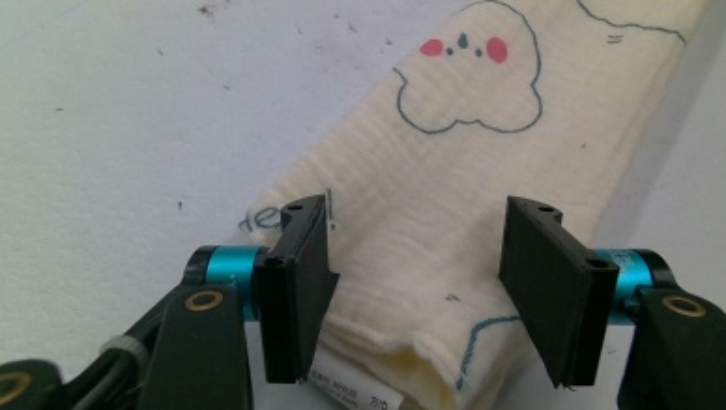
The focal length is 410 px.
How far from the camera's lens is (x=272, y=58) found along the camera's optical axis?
15.7 cm

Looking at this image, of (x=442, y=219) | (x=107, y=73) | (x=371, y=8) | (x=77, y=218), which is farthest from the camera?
(x=371, y=8)

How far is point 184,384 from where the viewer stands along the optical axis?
5.1 centimetres

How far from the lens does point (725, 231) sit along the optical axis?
0.420 ft

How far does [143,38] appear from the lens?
0.160m

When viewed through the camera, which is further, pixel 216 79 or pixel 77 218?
pixel 216 79

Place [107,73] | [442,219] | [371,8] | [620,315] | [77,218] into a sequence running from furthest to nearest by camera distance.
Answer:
[371,8] → [107,73] → [77,218] → [442,219] → [620,315]

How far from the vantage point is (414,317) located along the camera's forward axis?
0.085 m

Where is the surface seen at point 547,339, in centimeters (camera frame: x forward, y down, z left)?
(7.4, 2.5, -3.4)

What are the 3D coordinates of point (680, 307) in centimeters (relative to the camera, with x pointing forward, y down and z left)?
(6.3, 1.7, -5.1)

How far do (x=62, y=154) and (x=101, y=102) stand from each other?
2.3 cm

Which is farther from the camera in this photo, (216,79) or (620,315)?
(216,79)

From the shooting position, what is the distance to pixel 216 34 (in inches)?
6.39

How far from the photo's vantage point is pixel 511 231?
90 millimetres

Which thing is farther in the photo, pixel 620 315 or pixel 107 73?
pixel 107 73

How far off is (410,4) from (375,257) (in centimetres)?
12.7

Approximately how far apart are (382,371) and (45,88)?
15.2 centimetres

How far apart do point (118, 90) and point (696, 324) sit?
0.569 ft

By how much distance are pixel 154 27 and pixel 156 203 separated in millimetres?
81

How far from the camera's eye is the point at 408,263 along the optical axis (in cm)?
9.5

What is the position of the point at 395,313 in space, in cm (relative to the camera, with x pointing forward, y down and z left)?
(8.6, 2.3, -0.7)

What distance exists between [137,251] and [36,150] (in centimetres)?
5.3

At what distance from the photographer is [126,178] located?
5.12 inches
